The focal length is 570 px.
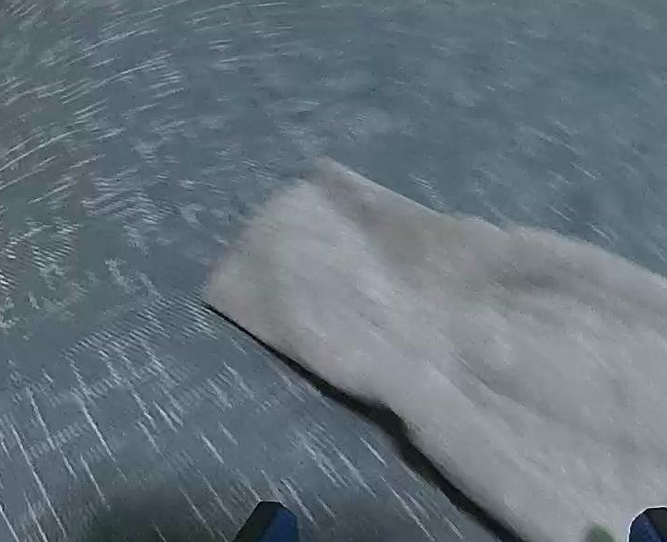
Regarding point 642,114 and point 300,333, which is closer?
point 300,333

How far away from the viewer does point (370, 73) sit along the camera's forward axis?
233 mm

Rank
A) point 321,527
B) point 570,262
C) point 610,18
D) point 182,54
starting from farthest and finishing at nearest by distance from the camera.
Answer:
point 610,18, point 182,54, point 570,262, point 321,527

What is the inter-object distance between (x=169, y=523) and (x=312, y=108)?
15.3 cm

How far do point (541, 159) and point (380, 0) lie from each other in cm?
12.3

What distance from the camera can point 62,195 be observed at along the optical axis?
17.1 centimetres

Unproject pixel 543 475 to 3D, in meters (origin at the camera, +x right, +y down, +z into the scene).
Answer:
(0.056, 0.055, 0.139)

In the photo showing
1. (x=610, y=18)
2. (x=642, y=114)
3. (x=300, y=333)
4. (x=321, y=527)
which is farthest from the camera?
(x=610, y=18)

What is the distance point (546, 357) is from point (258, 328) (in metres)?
0.084

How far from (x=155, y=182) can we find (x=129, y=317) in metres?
0.049

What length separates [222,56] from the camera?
22.2cm

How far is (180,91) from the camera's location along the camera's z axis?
8.11 inches

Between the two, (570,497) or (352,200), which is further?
(352,200)

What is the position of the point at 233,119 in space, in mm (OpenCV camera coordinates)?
(-38, -56, 202)

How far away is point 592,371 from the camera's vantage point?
0.518 feet

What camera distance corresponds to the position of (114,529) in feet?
0.397

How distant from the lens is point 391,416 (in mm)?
149

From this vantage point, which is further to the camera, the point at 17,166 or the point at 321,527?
the point at 17,166

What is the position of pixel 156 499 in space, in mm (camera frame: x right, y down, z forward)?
(-46, 53, 128)

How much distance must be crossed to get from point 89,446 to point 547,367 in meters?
0.130

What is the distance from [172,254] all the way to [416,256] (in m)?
0.074

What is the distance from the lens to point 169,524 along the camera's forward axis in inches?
4.90

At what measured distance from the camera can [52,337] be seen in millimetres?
146
